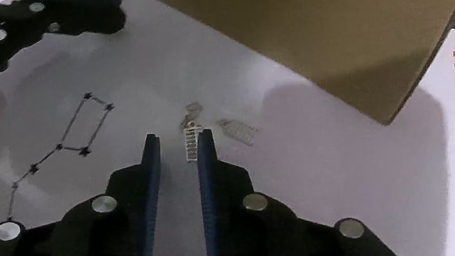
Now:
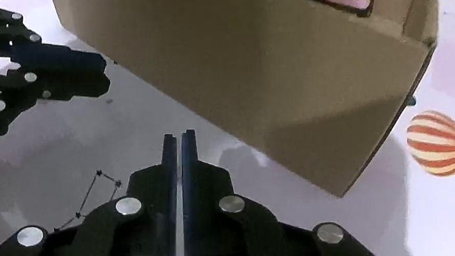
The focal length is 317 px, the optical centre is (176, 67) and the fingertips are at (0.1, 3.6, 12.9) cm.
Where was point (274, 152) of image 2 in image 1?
[312, 75]
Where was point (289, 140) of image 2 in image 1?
[328, 64]
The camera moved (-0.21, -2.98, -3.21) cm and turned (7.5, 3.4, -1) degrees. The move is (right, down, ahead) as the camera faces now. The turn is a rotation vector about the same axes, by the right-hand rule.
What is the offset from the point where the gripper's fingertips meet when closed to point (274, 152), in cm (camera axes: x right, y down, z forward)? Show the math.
Same point in image 1: (312, 75)
Lens distortion: too large to triangulate
Depth by eye ≈ 17.8 cm
Right of the camera ≈ 5.9 cm
Down from the camera ≈ 5.1 cm
From the fingertips = (right, down, depth) - fingertips = (5.9, 5.1, 17.8) - (0.1, 3.6, 12.9) = (5.8, 1.5, 4.9) cm
Between the fingers? no
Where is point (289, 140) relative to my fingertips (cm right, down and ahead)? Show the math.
Same point in image 1: (328, 64)
Lens distortion: too large to triangulate
Depth by eye ≈ 16.0 cm
Right of the camera ≈ 6.1 cm
Down from the camera ≈ 3.9 cm
From the fingertips = (right, down, depth) - fingertips = (6.1, 3.9, 16.0) - (0.1, 3.6, 12.9) = (6.0, 0.3, 3.1) cm
Between the fingers? no
